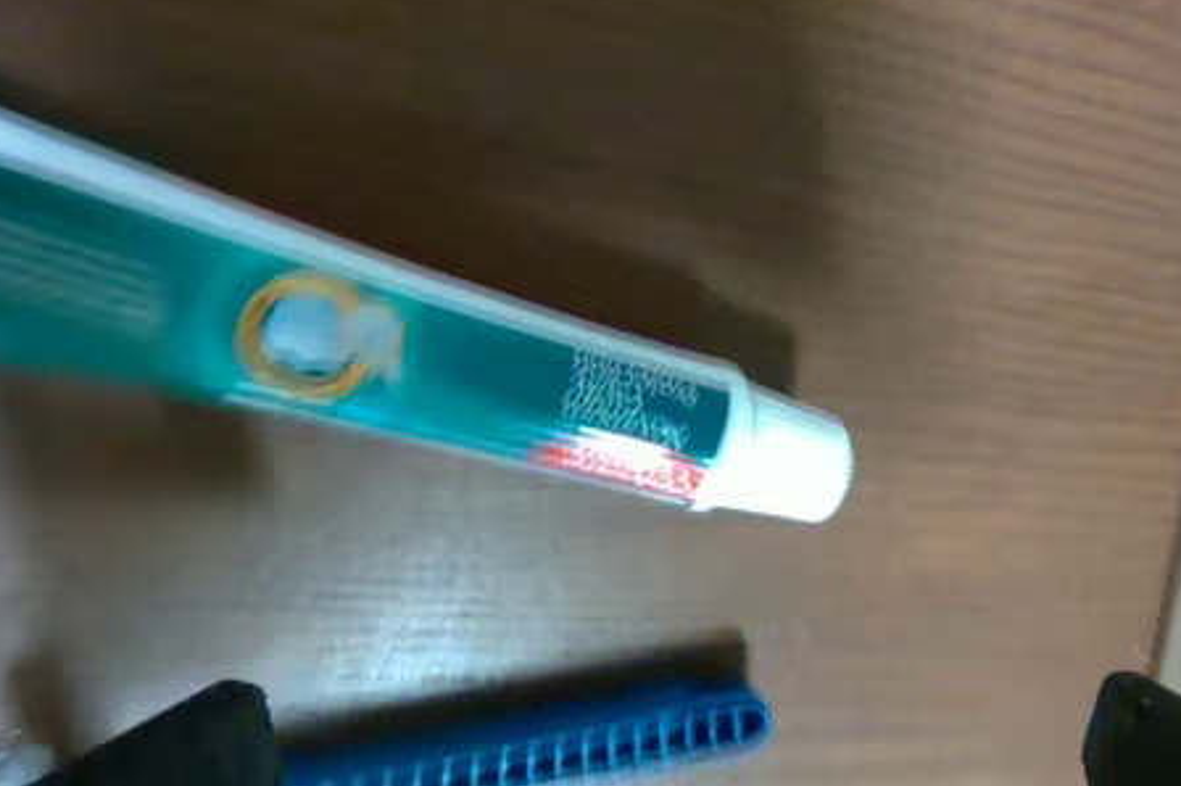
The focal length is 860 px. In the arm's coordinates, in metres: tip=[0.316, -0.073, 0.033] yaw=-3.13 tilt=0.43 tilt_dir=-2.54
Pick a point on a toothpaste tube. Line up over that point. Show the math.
Toothpaste tube: at (17, 249)
Where the gripper would land: (551, 568)
Error right in the picture: about -0.062 m
Error up in the picture: about 0.051 m
Picture right, in the arm's axes = (cos(yaw), sin(yaw)) = (cos(-3.13), sin(-3.13)) = (-1.000, -0.012)
Picture up, in the arm's axes = (-sin(yaw), cos(yaw)) = (0.012, -1.000)
Move = error right * picture right + error up * picture up = -0.062 * (-1.000, -0.012) + 0.051 * (0.012, -1.000) = (0.063, -0.050) m
New position = tip + move = (0.316, -0.073) + (0.063, -0.050) = (0.379, -0.123) m
Distance to move = sqrt(0.063^2 + (-0.050)^2) = 0.080 m
Lined up to begin with (within 0.02 m)? 0.080 >= 0.02, so no
